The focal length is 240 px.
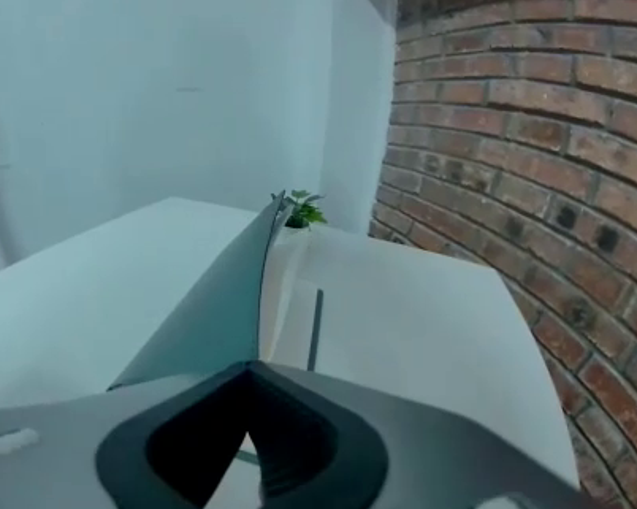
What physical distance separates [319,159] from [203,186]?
1.202 feet

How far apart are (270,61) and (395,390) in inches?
31.96

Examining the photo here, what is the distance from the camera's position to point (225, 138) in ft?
2.094

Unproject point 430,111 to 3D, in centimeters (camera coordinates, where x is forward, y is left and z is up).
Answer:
(54.8, -29.3, 34.2)

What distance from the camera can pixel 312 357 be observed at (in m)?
0.225

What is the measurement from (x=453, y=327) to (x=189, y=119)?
769 millimetres

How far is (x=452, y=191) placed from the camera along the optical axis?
53.8cm

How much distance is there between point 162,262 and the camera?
304 mm

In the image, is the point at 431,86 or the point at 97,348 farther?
the point at 431,86

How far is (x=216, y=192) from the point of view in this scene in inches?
27.54

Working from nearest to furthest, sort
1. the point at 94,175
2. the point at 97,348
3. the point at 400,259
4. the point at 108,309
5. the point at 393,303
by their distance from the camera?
the point at 97,348 → the point at 108,309 → the point at 393,303 → the point at 400,259 → the point at 94,175

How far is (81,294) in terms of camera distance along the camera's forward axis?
0.209 m

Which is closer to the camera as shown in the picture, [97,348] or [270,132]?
[97,348]

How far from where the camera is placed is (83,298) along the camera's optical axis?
20.3cm

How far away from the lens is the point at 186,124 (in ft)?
1.870

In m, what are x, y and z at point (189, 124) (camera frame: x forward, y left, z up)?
(0.574, 0.358, 0.386)

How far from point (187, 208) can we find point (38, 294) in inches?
14.78

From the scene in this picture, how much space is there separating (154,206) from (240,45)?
0.534 m

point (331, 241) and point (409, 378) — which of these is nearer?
point (409, 378)

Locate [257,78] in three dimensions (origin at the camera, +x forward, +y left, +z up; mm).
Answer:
(595, 152, 521)

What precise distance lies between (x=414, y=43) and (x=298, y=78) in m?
0.346

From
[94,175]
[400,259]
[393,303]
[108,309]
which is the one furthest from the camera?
[94,175]

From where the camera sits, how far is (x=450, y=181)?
53.8 centimetres
